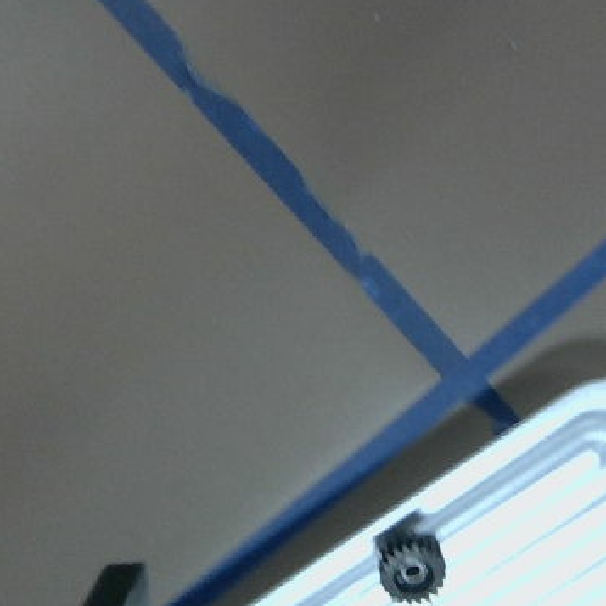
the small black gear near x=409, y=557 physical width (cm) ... 2.1
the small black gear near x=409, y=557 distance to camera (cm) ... 25.0
